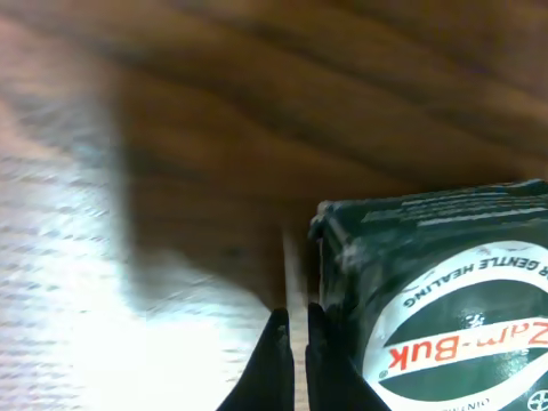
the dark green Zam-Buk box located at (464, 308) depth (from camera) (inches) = 3.0
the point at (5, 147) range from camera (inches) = 3.0
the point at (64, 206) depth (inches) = 3.3
